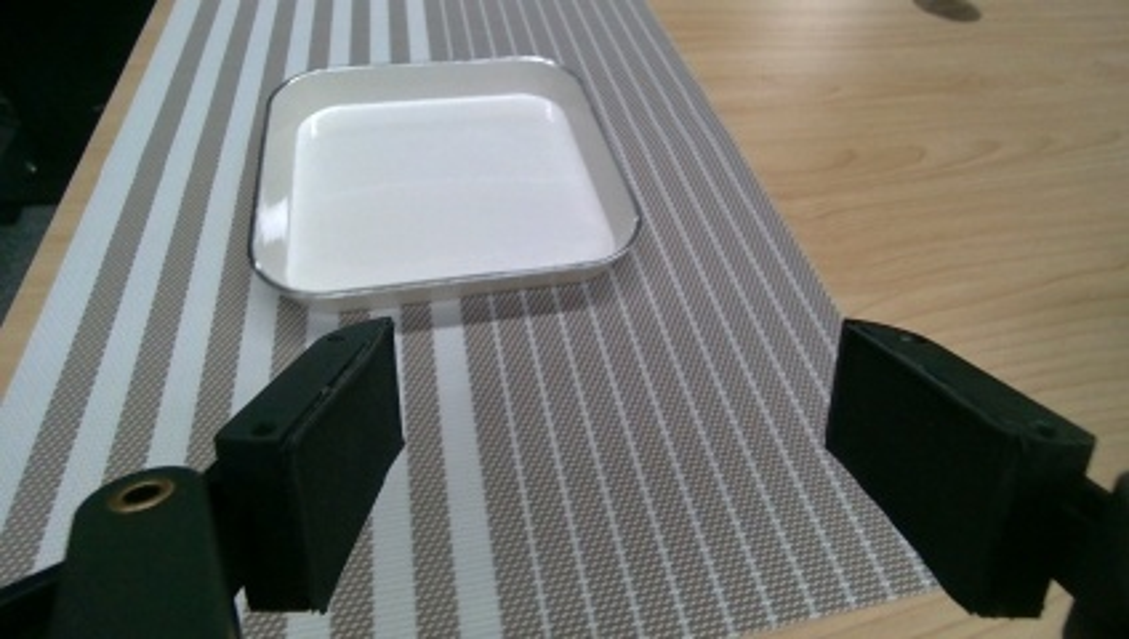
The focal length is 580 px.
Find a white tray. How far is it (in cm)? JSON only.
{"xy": [446, 193], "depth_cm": 26.4}
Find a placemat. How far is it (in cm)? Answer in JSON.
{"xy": [621, 499], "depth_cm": 18.2}
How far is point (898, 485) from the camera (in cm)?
7.6
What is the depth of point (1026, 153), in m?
0.320
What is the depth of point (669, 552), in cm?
17.3
